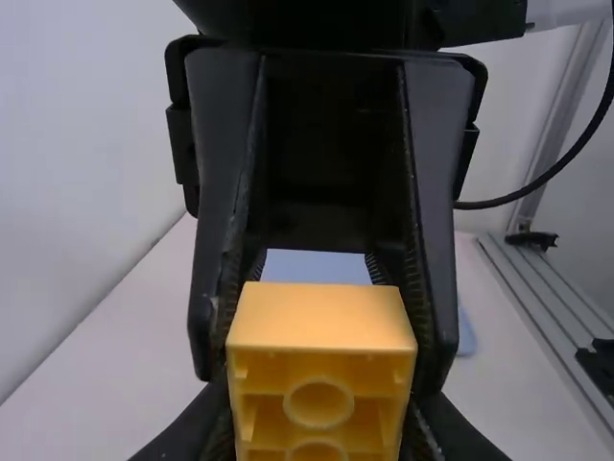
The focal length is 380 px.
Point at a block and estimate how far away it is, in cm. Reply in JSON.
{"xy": [320, 316], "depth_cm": 6.9}
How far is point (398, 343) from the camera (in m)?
0.064
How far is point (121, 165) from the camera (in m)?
0.575
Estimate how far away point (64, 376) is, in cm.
43.3
